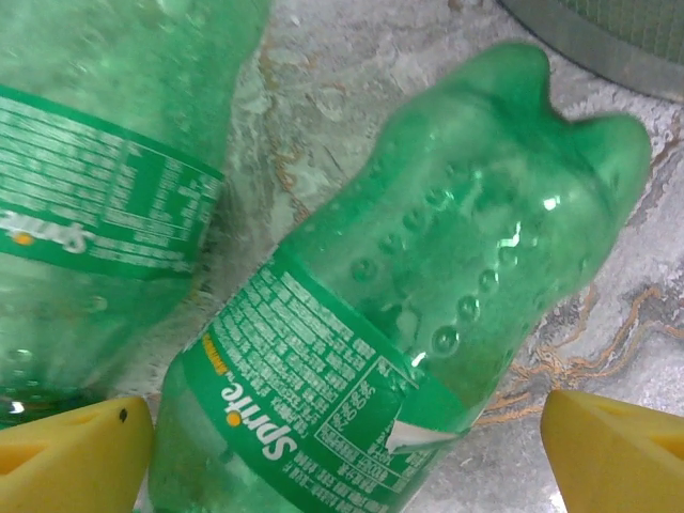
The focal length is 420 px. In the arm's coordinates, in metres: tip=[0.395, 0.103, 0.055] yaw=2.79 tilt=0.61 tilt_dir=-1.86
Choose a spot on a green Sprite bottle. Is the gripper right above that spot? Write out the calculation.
Green Sprite bottle: at (428, 289)
Going straight down, the gripper lands at: (348, 414)
Gap right in the image ≈ 0.015 m
Gap up in the image ≈ 0.026 m
Image right, in the arm's axes = (cos(yaw), sin(yaw)) = (cos(2.79), sin(2.79)) = (-0.939, 0.344)
Image up, in the arm's axes = (-sin(yaw), cos(yaw)) = (-0.344, -0.939)
Move = gap right × image right + gap up × image up = 0.015 × (-0.939, 0.344) + 0.026 × (-0.344, -0.939) = (-0.023, -0.019) m
Target = tip + move = (0.395, 0.103) + (-0.023, -0.019) = (0.372, 0.084) m
Length of the move = √((-0.023)² + (-0.019)²) = 0.030 m
Lined up (within 0.02 m)? 0.030 ≥ 0.02, so no
